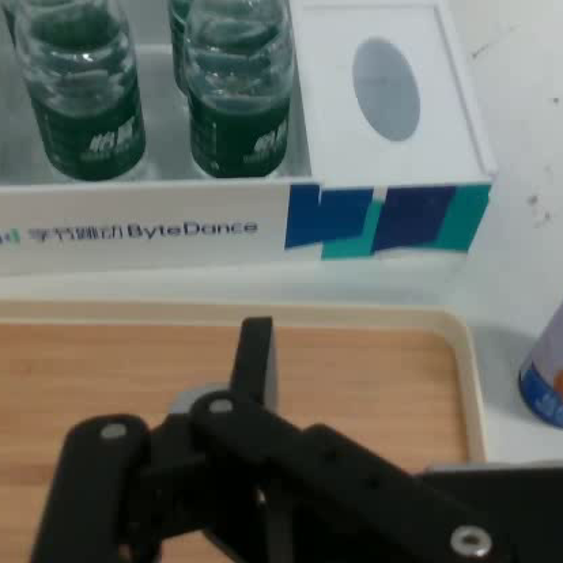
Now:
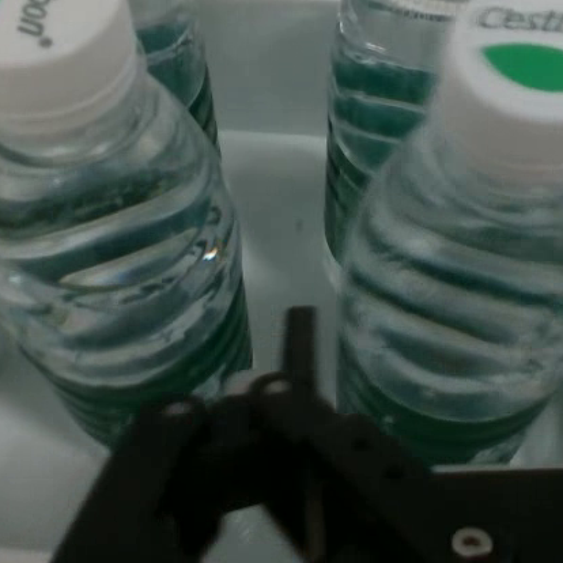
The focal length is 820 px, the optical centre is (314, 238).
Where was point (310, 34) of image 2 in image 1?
out of view
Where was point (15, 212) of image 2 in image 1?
[49, 17]
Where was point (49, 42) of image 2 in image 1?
out of view
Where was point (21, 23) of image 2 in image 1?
out of view
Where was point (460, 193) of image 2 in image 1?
out of view
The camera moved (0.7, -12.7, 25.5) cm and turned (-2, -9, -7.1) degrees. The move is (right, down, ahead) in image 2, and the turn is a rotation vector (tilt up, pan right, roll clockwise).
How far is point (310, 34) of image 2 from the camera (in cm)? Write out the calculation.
Match in image 1: out of view, so can't triangulate
Depth ~ 30.6 cm
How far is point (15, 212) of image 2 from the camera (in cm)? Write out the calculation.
Match in image 1: (49, 17)
Lens distortion: small
Corrected for the turn = (49, 17) rotated by (2, 9, 7.1) degrees = (213, -28)
Shift in y = -28 - 212 = -240 px
Pixels from centre = -28 - 238 = -266 px
Depth = (focal length * move down - pixels from centre * move ahead) / shift = (820 * (-12.7) - (-266) * 25.5) / (-240) = (-10414 - (-6783)) / (-240) = -3631 / (-240) = 15.1 cm
